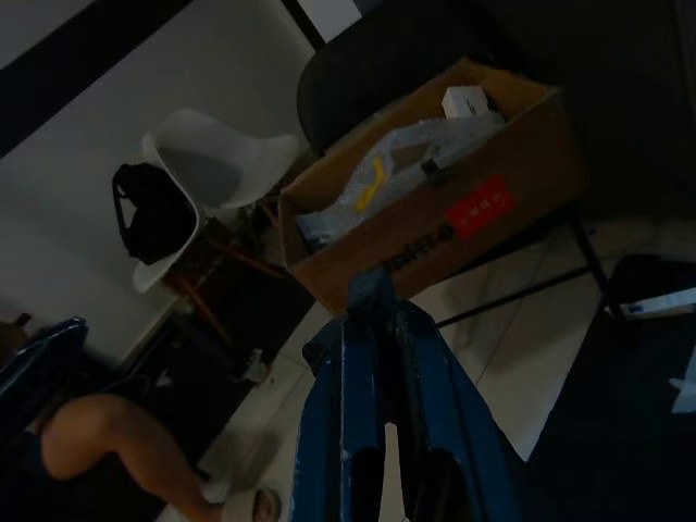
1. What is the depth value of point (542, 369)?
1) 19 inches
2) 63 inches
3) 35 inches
3
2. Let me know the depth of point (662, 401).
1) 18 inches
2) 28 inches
2
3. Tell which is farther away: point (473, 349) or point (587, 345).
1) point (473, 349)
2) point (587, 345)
1
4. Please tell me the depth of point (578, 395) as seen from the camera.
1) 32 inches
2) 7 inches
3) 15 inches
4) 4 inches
1
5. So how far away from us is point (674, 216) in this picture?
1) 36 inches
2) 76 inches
1
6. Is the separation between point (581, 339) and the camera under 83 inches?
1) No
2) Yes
2
